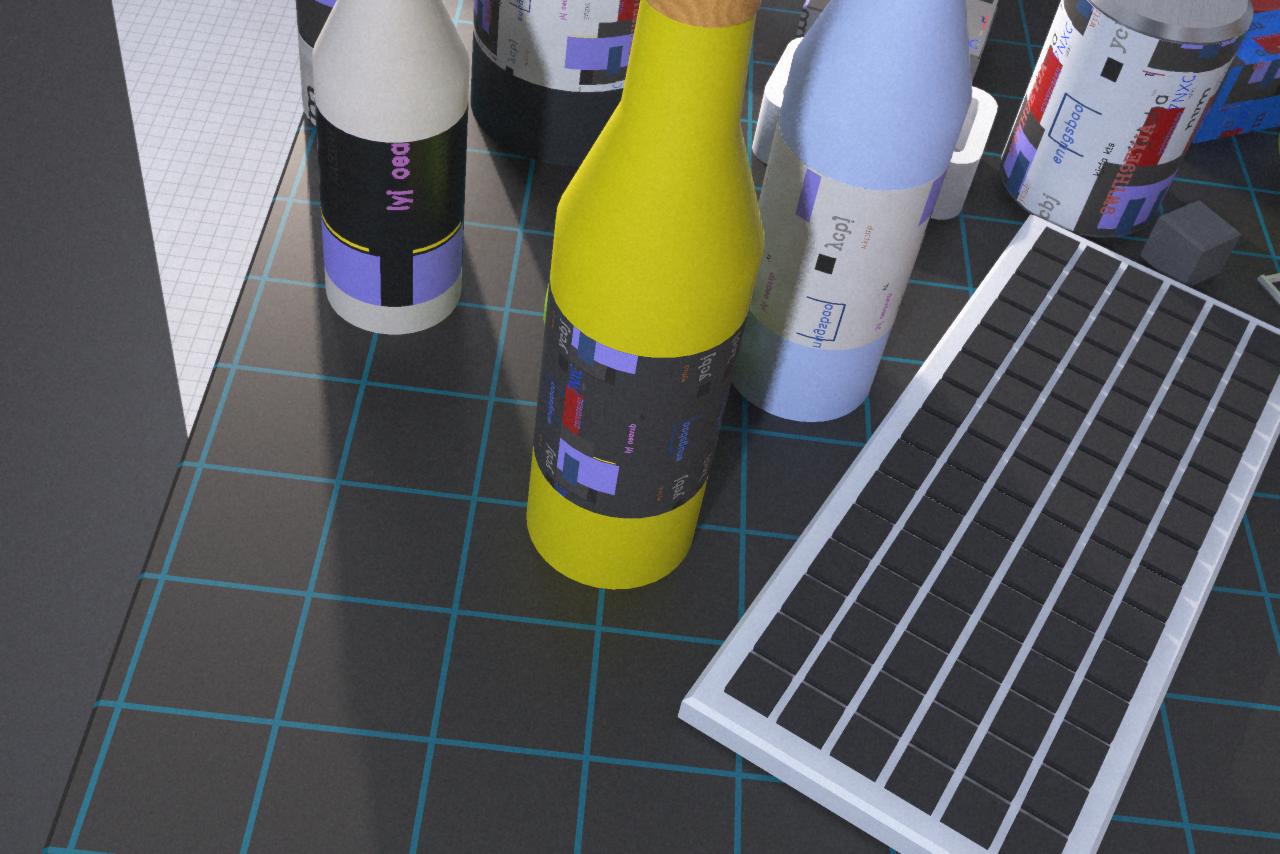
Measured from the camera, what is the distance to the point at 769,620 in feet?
1.581

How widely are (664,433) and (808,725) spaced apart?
0.336ft

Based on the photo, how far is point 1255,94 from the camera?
70.2 cm

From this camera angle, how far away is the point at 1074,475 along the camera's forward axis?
537mm

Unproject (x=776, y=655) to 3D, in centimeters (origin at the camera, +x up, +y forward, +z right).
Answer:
(-7.3, 47.0, 4.4)

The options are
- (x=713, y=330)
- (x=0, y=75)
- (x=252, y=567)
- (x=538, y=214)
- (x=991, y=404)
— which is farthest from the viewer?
(x=0, y=75)

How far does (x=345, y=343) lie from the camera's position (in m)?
0.560

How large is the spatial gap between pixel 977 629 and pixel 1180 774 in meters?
0.080

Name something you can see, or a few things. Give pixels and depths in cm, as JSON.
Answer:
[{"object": "can", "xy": [1117, 108], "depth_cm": 60.1}, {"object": "block", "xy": [1190, 244], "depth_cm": 62.4}]

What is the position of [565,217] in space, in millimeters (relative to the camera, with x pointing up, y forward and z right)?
(58, 406, -21)

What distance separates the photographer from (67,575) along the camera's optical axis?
1157mm

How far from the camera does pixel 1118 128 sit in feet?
1.993

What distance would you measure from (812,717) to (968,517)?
10.8cm

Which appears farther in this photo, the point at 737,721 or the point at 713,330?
the point at 737,721

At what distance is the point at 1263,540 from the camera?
0.550m

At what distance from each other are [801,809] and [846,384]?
6.60 inches

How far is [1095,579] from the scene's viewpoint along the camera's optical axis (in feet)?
1.660

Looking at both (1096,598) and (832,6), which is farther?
(1096,598)
